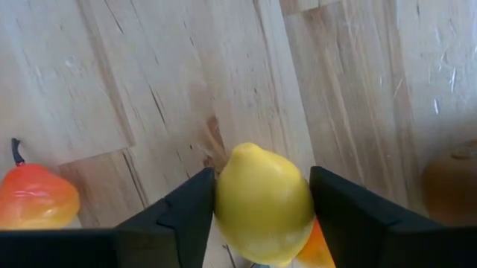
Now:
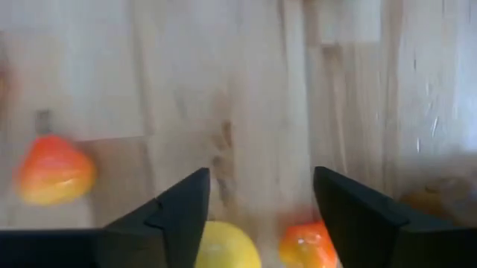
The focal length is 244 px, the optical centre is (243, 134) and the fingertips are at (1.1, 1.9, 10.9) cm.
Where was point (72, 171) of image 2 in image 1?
[55, 198]
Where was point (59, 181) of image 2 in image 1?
[42, 211]
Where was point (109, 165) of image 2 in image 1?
[96, 185]
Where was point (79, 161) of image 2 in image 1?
[61, 187]
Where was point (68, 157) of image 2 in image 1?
[48, 184]
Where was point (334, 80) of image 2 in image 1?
[324, 48]
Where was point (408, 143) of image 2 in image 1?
[423, 105]
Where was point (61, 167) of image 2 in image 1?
[42, 196]
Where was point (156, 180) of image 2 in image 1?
[147, 193]
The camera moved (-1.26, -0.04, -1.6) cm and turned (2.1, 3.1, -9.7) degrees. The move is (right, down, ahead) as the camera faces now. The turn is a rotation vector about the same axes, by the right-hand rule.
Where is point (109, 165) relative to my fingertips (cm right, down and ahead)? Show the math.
Match in image 1: (96, 185)
Lens distortion: small
Corrected for the turn = (96, 185) rotated by (-2.1, -3.1, 9.7) degrees = (69, 169)
Disparity in x = 69 − 109 = -40 px
Pixels from centre = 69 − 243 = -174 px
Depth = (focal length × move right − pixels from centre × move ahead) ÷ disparity = (244 × (-1.26) − (-174) × (-1.6)) ÷ (-40) = (-307.44 − 278.4) ÷ (-40) = -585.84 ÷ (-40) = 14.6 cm
Right of the camera = (x − centre x) × depth ÷ focal length = (109 − 243) × 14.6 ÷ 244 = -8.0 cm
Down from the camera = (y − centre y) × depth ÷ focal length = (165 − 134) × 14.6 ÷ 244 = 1.9 cm
Offset = (right, down, depth) − fingertips = (-8.0, 1.9, 14.6) − (1.1, 1.9, 10.9) = (-9.1, 0.0, 3.7) cm
If I closed now, would that point be between the fingertips? no
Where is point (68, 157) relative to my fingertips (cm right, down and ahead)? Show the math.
Match in image 1: (48, 184)
Lens distortion: small
Corrected for the turn = (48, 184) rotated by (-2.1, -3.1, 9.7) degrees = (17, 159)
Disparity in x = 17 − 68 = -51 px
Pixels from centre = 17 − 243 = -226 px
Depth = (focal length × move right − pixels from centre × move ahead) ÷ disparity = (244 × (-1.26) − (-226) × (-1.6)) ÷ (-51) = (-307.44 − 361.6) ÷ (-51) = -669.04 ÷ (-51) = 13.1 cm
Right of the camera = (x − centre x) × depth ÷ focal length = (68 − 243) × 13.1 ÷ 244 = -9.4 cm
Down from the camera = (y − centre y) × depth ÷ focal length = (157 − 134) × 13.1 ÷ 244 = 1.2 cm
Offset = (right, down, depth) − fingertips = (-9.4, 1.2, 13.1) − (1.1, 1.9, 10.9) = (-10.5, -0.7, 2.2) cm
If I closed now, would that point be between the fingertips? no
